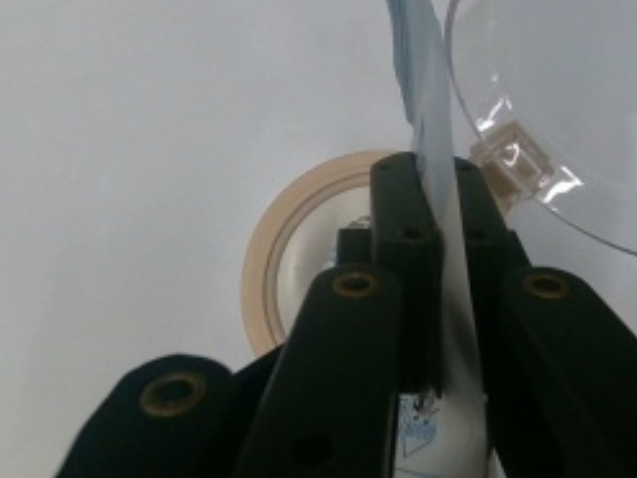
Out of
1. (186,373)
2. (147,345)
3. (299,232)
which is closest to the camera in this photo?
(186,373)

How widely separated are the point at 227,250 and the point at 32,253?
0.267ft

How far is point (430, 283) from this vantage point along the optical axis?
0.088 meters

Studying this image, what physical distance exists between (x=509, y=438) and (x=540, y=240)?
0.194 meters

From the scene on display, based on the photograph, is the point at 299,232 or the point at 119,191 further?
the point at 119,191

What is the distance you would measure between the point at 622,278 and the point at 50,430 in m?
0.263

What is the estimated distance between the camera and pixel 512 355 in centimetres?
7.2

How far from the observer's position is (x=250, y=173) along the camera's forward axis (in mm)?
251

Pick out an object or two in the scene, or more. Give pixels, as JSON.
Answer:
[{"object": "packet", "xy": [430, 163]}]

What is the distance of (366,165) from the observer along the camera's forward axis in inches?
6.21

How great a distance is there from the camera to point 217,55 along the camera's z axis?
9.97 inches

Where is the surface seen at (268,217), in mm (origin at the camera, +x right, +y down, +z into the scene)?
(-13, -6, 158)

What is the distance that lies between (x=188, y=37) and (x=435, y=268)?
20.6 cm

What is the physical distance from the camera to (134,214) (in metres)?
0.251

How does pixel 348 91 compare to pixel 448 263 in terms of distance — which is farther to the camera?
pixel 348 91

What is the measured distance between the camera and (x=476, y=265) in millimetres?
86

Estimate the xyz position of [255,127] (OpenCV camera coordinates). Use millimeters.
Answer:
(-27, -50, 252)

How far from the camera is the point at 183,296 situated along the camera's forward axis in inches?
9.85
